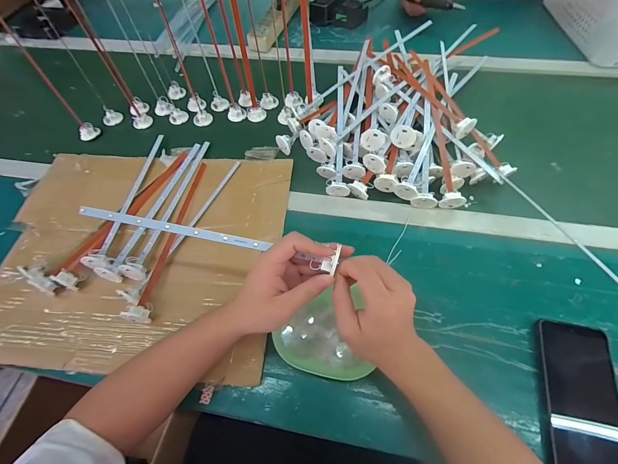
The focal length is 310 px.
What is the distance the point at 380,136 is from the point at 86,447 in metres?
0.539

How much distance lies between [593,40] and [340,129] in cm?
60.5

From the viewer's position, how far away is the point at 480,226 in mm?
487

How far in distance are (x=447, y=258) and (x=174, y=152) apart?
0.532 m

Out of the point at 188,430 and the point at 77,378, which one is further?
the point at 188,430

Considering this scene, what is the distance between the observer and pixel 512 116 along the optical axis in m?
0.612

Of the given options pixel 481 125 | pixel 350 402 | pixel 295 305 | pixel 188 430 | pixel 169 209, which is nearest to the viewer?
pixel 295 305

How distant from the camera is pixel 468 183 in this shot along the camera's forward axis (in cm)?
53.6

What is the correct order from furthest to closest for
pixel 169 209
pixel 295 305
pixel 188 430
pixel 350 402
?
pixel 188 430 > pixel 169 209 > pixel 350 402 > pixel 295 305

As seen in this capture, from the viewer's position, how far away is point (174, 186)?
56.5cm

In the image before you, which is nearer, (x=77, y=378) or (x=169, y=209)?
(x=77, y=378)

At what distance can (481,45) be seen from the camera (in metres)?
0.843

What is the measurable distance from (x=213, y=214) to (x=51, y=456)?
0.346 meters

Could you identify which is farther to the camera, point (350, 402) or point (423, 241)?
point (423, 241)

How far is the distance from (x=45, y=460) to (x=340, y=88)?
665 mm

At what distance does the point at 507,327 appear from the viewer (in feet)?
1.342

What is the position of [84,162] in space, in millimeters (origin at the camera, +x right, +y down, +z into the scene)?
(-439, -135, 615)

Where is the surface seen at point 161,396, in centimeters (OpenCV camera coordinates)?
(-16.0, 17.8, 34.0)

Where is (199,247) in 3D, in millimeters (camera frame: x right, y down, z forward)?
(-179, 25, 514)

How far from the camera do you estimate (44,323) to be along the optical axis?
462mm

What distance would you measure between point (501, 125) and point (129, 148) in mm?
838

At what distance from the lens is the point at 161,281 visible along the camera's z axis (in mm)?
469

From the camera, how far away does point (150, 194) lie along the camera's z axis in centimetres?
56.0
